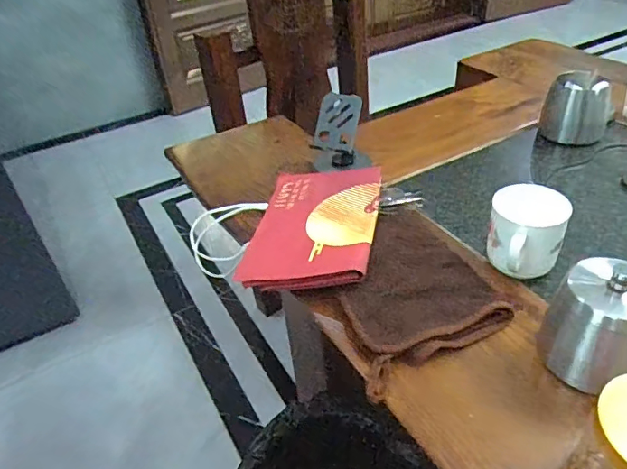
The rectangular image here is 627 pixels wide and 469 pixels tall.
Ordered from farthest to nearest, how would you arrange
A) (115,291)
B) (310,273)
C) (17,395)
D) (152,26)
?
(152,26), (115,291), (17,395), (310,273)

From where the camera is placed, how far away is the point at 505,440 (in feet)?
1.311

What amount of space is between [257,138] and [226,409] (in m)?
0.740

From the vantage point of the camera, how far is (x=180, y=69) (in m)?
2.727

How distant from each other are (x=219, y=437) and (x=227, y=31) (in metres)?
0.909

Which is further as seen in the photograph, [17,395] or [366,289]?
[17,395]

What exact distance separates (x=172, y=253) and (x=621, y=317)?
1.447 metres

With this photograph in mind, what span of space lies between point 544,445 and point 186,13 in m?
2.728

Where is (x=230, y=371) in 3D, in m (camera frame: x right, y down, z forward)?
(-0.218, 0.362, 1.344)

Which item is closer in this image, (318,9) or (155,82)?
(318,9)

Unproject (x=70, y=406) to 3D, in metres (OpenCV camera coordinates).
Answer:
(-0.623, 0.442, 1.306)

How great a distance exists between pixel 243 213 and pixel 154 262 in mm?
1048

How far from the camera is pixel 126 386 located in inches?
52.35

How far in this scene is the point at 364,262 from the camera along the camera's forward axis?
0.517 metres

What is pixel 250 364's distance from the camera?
1354 mm

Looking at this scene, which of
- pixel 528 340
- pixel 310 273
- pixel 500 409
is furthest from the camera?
pixel 310 273

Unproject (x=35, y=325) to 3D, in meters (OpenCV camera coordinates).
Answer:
(-0.765, 0.250, 1.400)

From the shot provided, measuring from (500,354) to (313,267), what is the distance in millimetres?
198

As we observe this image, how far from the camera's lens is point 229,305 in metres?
1.522

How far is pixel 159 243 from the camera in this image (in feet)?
5.542

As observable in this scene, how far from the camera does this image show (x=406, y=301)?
1.624 feet

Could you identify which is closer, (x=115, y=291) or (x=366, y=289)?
(x=366, y=289)

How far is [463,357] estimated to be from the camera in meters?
0.457
